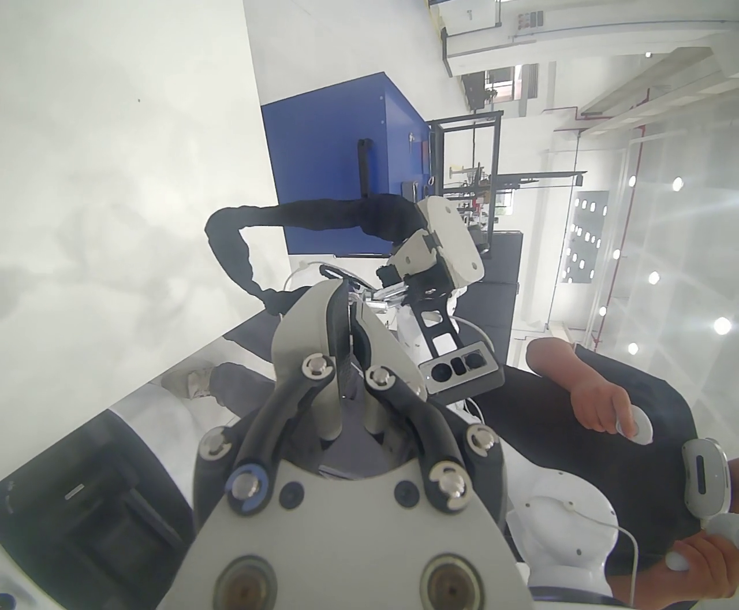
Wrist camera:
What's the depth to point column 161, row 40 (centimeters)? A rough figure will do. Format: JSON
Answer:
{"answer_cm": 32}
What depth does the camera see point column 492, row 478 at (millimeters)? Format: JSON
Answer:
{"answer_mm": 65}
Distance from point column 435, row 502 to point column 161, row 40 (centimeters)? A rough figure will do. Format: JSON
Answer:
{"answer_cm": 54}
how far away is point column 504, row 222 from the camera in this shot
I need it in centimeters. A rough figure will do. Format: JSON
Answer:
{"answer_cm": 586}
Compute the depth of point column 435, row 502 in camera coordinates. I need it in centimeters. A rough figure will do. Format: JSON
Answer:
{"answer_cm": 6}
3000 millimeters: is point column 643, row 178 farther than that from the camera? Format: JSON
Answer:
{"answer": true}
